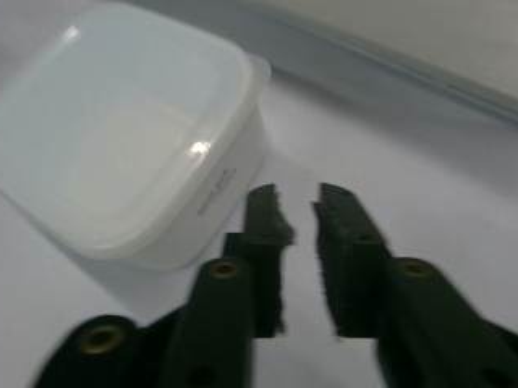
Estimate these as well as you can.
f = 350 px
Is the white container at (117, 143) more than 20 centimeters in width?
No.
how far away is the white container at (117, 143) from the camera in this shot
6.0 inches.
